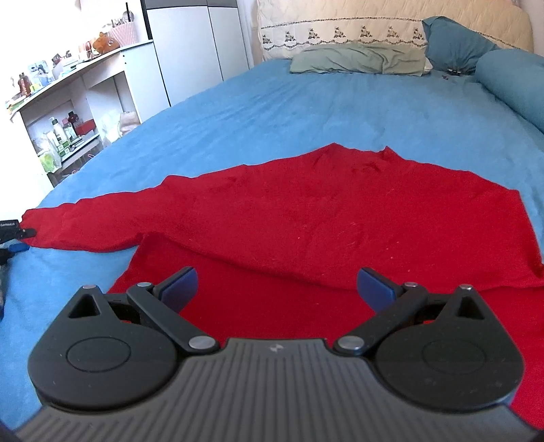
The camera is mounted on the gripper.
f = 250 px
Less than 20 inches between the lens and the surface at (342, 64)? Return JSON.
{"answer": false}
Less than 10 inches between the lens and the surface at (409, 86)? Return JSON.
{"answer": false}
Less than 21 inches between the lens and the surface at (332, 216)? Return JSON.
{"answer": true}
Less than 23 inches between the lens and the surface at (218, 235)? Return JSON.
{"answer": true}
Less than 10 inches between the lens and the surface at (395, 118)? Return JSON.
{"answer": false}
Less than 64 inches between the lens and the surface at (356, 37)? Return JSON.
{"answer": true}
